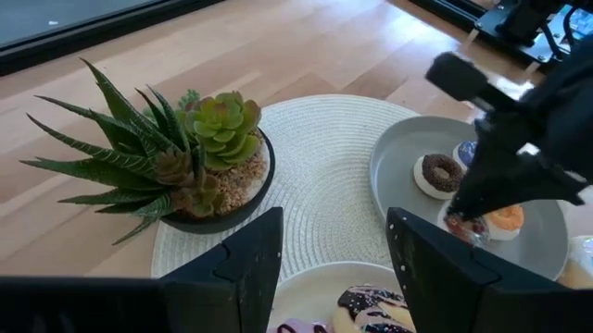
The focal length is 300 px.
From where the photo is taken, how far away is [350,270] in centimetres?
23.3

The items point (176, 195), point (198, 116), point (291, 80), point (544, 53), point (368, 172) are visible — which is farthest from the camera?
point (544, 53)

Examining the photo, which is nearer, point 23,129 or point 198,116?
point 198,116

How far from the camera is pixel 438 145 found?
1.138ft

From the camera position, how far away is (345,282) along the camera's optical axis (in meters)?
0.233

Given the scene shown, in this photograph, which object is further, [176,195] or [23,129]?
[23,129]

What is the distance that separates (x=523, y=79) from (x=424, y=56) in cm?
17.4

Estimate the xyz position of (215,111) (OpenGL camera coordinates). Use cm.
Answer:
(-6.2, 4.3, -22.1)

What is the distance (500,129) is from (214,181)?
0.195 metres

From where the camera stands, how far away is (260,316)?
7.9cm

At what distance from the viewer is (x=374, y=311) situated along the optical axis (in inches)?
7.27

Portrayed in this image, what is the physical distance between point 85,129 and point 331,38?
0.341 meters

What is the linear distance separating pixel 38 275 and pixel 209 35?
0.327 meters

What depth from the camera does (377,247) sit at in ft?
0.881

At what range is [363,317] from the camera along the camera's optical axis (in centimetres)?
17.7

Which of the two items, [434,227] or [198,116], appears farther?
[198,116]

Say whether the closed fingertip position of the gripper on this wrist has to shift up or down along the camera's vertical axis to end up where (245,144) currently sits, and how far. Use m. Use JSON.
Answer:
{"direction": "up", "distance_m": 0.038}

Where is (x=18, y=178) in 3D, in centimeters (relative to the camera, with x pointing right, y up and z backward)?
(-23.9, -0.7, -25.3)

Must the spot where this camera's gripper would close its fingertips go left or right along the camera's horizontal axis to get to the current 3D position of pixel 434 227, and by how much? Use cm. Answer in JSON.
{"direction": "right", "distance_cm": 2.9}

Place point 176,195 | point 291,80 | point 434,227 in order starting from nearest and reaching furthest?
point 434,227 → point 176,195 → point 291,80

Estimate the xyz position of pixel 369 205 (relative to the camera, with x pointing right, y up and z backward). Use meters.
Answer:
(0.068, -0.035, -0.292)

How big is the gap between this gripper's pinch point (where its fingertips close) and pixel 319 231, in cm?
16.3

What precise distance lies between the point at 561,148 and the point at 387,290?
0.144 m

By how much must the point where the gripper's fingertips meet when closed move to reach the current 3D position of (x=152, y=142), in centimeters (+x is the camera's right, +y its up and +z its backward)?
(-9.1, 3.4, -5.5)

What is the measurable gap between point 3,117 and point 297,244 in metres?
0.304

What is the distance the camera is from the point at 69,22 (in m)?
0.355

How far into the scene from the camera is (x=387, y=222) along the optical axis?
3.73 inches
